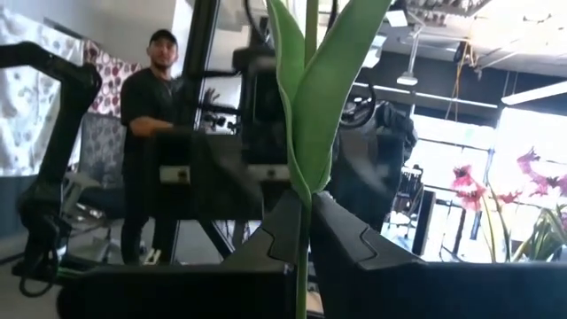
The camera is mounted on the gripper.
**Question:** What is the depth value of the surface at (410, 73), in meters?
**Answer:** 4.087 meters

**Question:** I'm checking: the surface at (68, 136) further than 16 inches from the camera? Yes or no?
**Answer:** Yes

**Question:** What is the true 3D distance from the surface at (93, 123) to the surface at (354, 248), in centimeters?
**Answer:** 323.7 centimeters

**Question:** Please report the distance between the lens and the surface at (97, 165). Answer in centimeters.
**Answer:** 281.8 centimeters

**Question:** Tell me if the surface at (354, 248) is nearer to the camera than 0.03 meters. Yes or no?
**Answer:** No

